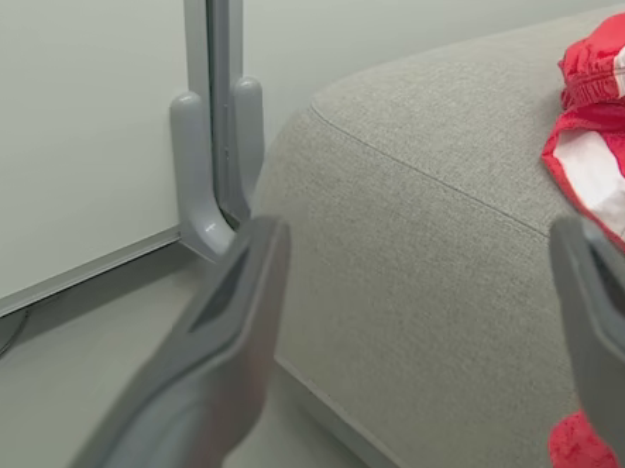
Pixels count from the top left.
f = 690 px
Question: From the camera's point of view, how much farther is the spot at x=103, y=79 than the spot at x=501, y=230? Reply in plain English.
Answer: The additional distance from the camera to the spot at x=103, y=79, beyond the spot at x=501, y=230, is 12.1 inches.

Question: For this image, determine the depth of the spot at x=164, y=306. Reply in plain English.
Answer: The spot at x=164, y=306 has a depth from the camera of 33.4 inches.

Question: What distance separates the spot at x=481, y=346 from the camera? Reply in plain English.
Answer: From the lens, the spot at x=481, y=346 is about 15.7 inches away.

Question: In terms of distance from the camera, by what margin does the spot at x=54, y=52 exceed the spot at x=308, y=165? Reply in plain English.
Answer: The spot at x=54, y=52 is farther from the camera than the spot at x=308, y=165 by 5.8 inches.

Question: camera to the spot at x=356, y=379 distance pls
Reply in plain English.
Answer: Measured from the camera, the spot at x=356, y=379 is 20.2 inches away.

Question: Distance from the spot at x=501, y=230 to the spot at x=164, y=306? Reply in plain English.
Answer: As the crow flies, the spot at x=164, y=306 to the spot at x=501, y=230 is 21.3 inches.

